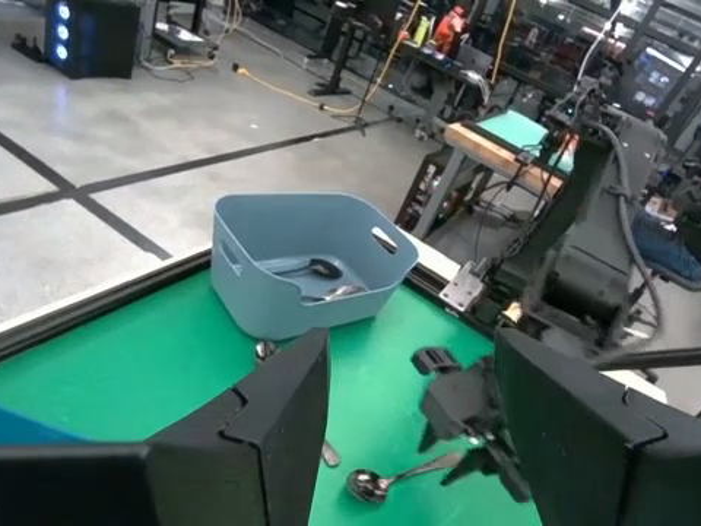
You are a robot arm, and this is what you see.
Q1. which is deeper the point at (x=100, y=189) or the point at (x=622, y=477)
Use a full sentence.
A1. Seen from the camera, of the point at (x=100, y=189) and the point at (x=622, y=477) the further one is the point at (x=100, y=189).

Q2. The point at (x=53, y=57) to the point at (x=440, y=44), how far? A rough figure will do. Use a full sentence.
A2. The segment joining the point at (x=53, y=57) and the point at (x=440, y=44) has a length of 8 feet.

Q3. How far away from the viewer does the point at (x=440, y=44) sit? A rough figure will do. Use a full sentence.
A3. In camera coordinates, the point at (x=440, y=44) has a depth of 12 feet.

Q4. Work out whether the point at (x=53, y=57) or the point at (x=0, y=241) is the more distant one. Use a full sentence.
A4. Between the point at (x=53, y=57) and the point at (x=0, y=241), the object deeper in the scene is the point at (x=53, y=57).

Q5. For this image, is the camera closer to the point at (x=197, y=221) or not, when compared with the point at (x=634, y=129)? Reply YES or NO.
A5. NO

